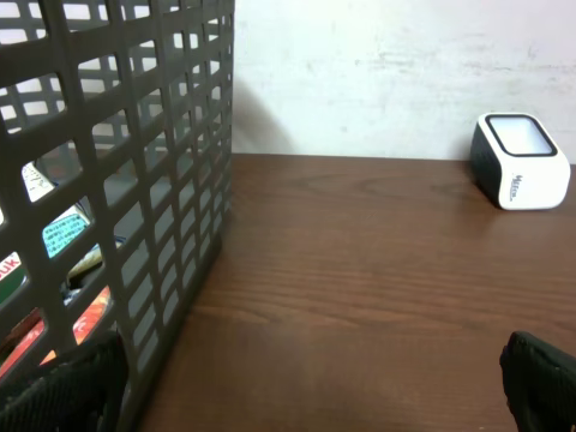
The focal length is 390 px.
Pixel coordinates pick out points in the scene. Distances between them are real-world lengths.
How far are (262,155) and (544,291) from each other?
16.19 inches

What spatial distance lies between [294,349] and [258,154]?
0.36 m

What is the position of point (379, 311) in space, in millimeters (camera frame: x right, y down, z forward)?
(79, 82, 331)

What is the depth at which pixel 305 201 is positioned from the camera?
487 mm

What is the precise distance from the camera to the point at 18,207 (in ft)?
0.41

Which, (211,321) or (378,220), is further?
(378,220)

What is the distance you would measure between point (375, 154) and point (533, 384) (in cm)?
52.7

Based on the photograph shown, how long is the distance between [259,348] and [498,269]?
244 mm

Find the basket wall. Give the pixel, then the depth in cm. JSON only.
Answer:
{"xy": [153, 180], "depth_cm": 21.6}

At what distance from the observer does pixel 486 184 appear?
19.00 inches

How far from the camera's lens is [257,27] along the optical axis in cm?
49.4

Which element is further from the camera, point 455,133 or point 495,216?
point 455,133

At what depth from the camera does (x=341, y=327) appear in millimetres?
318

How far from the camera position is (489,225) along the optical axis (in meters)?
0.43

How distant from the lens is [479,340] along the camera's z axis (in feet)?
0.99

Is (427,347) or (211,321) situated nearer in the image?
(427,347)

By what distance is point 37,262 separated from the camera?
136 mm

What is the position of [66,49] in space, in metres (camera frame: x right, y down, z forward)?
(-0.074, -0.056, 0.134)
